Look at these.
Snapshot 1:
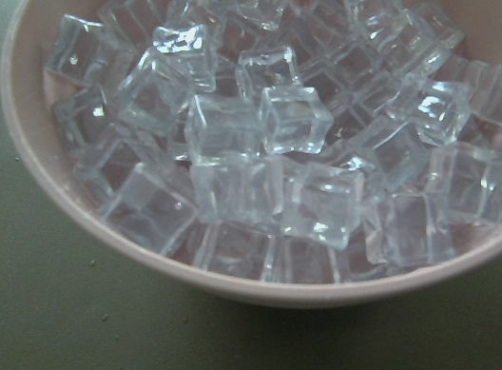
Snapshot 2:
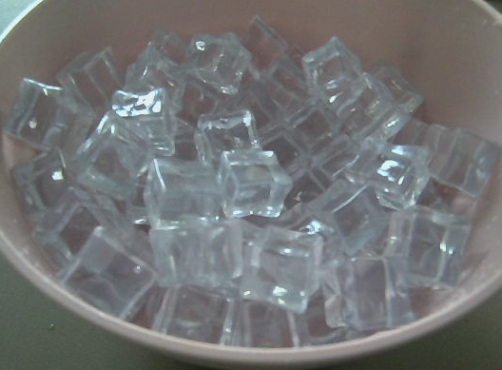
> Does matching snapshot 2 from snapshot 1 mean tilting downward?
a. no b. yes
a
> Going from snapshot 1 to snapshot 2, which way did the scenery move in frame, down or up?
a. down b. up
a
